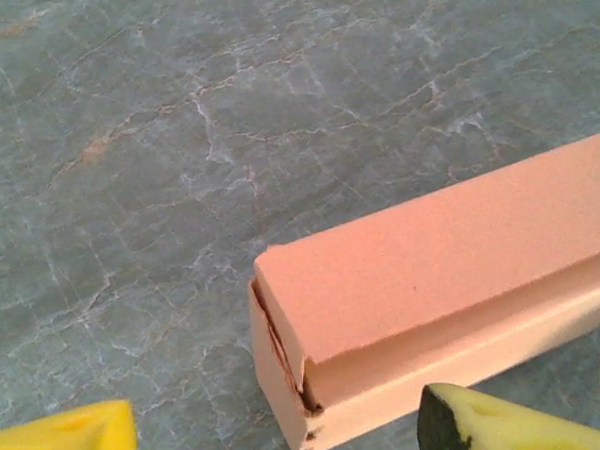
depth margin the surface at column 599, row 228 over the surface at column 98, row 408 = 5.6 cm
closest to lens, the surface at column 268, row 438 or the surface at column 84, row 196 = The surface at column 268, row 438
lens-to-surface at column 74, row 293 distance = 22.1 cm
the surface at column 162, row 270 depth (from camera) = 23.0 cm
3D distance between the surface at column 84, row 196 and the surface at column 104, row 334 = 7.3 cm
